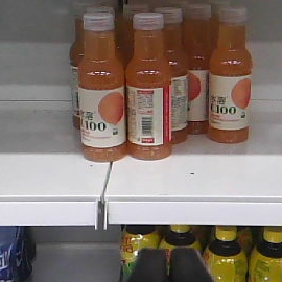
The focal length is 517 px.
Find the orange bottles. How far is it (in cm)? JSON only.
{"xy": [149, 79], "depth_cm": 69.2}
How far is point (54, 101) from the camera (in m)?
0.939
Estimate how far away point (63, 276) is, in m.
0.978
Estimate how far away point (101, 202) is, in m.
0.635
